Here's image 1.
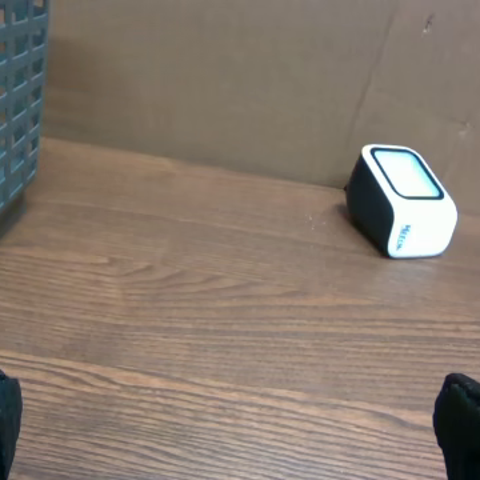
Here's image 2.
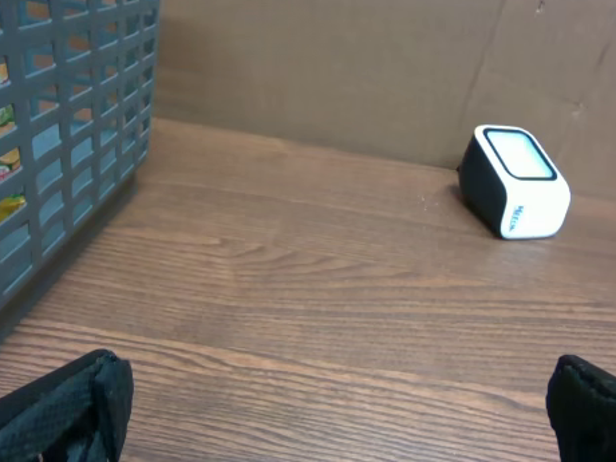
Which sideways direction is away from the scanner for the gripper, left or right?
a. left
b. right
a. left
